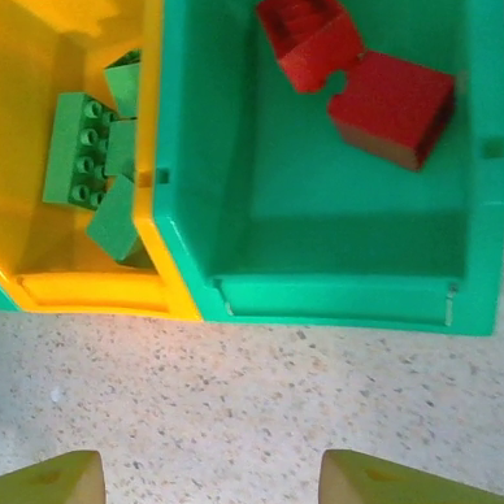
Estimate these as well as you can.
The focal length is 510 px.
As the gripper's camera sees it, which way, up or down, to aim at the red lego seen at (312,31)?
up

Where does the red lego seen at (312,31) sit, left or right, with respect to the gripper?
right

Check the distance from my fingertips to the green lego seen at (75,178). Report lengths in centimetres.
approximately 22.6 centimeters

